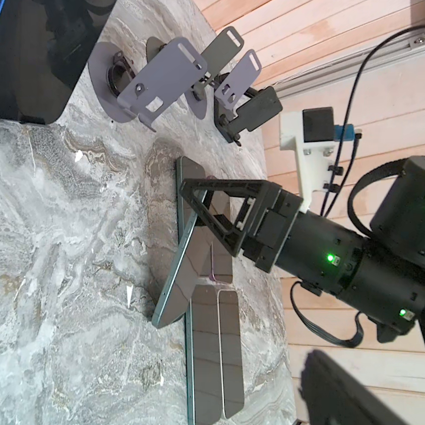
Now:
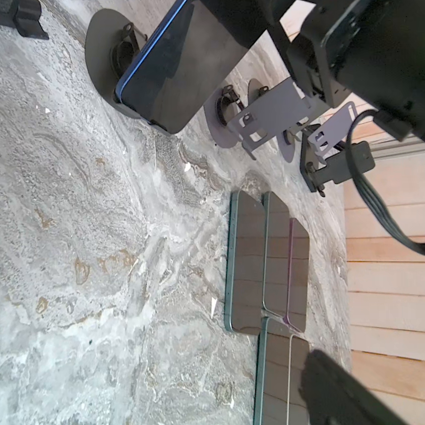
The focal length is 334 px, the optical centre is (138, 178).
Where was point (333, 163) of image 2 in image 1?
[244, 112]
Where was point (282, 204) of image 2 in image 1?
[197, 166]
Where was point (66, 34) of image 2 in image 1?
out of view
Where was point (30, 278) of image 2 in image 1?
out of view
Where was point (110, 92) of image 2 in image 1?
out of view
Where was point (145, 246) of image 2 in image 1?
[32, 262]
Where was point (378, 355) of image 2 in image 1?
hidden
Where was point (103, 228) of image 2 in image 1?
out of view
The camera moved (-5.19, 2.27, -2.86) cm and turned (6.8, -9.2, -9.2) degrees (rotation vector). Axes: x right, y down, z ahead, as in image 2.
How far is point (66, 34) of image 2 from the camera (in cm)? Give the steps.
In image 1: out of view, so can't triangulate
Estimated depth ≈ 23.6 cm
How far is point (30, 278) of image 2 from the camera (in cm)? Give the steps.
In image 1: out of view, so can't triangulate
Estimated depth ≈ 19.2 cm
